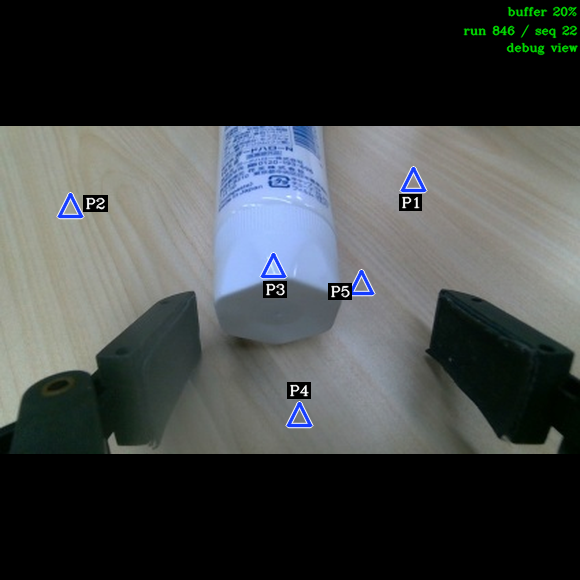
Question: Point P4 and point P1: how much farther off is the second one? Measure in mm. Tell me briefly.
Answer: by 50 millimetres

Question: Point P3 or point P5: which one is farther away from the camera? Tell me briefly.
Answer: That would be point P5.

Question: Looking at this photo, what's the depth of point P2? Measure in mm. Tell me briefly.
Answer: I'd estimate 140 millimetres.

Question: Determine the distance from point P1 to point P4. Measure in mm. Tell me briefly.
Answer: I'd say 122 millimetres.

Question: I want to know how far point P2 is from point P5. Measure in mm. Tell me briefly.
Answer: Around 140 millimetres.

